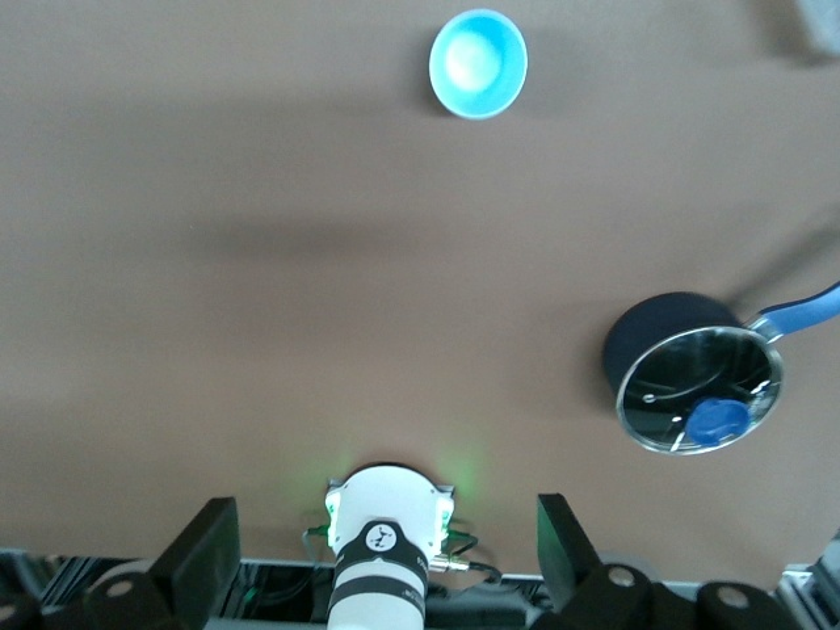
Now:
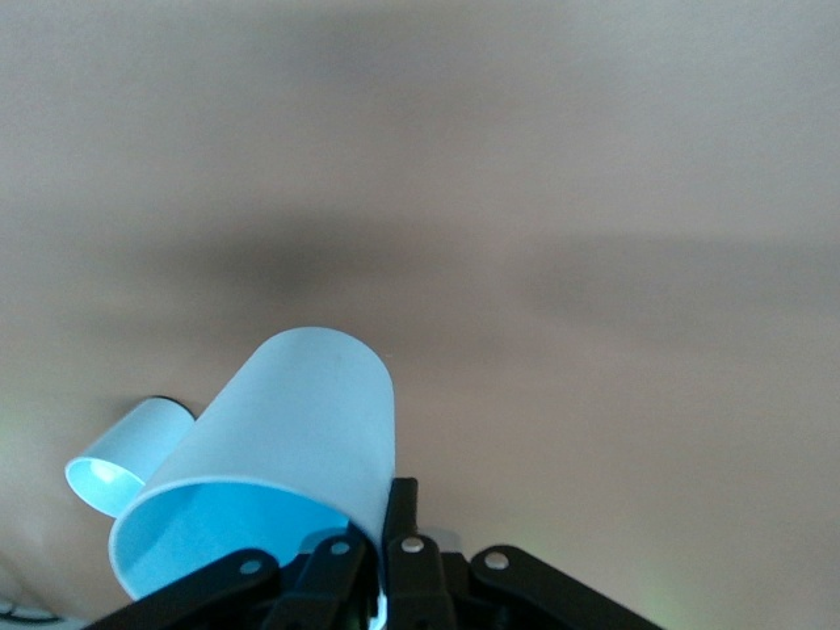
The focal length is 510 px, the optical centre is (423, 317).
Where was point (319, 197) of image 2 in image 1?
[127, 100]
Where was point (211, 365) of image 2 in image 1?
[66, 242]
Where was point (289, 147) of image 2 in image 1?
[102, 64]
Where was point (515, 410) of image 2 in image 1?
[285, 257]
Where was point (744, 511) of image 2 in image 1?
[452, 325]
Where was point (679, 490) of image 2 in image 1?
[407, 313]
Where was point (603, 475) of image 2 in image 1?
[355, 307]
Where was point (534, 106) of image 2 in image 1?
[246, 34]
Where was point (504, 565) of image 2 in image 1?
on the gripper
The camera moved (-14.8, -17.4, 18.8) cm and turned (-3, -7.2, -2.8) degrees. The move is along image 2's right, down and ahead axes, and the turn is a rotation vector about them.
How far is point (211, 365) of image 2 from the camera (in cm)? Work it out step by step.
In image 1: (66, 242)
Lens distortion: small
Corrected for the turn = (66, 242) rotated by (3, 7.2, 2.8) degrees = (156, 206)
Disparity in y = 206 - 365 = -159 px
Pixels from centre = 206 - 317 = -111 px
Depth = (focal length · move down - pixels from centre · move ahead) / disparity = (510 · (-17.4) - (-111) · 18.8) / (-159) = (-8874 - (-2086.8)) / (-159) = -6787.2 / (-159) = 42.7 cm
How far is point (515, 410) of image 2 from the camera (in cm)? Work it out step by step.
In image 1: (285, 257)
Lens distortion: small
Corrected for the turn = (285, 257) rotated by (3, 7.2, 2.8) degrees = (355, 227)
Disparity in y = 227 - 410 = -183 px
Pixels from centre = 227 - 317 = -90 px
Depth = (focal length · move down - pixels from centre · move ahead) / disparity = (510 · (-17.4) - (-90) · 18.8) / (-183) = (-8874 - (-1692)) / (-183) = -7182 / (-183) = 39.2 cm
